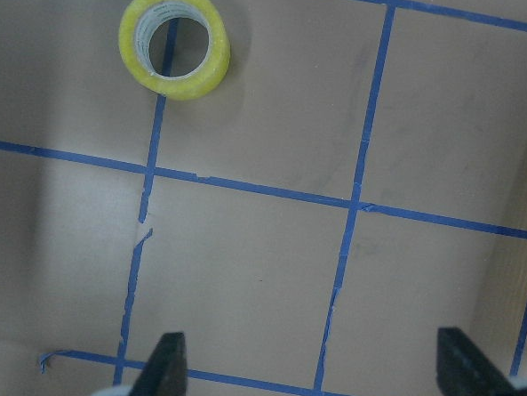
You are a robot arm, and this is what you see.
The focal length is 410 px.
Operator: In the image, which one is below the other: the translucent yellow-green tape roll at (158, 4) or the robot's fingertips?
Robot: The robot's fingertips.
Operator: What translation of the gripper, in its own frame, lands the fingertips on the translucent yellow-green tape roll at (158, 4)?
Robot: Left 0.138 m; up 0.221 m; forward 0.287 m.
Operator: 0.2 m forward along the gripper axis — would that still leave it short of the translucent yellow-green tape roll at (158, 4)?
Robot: Yes.
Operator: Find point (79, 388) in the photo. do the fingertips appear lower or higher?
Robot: Higher.
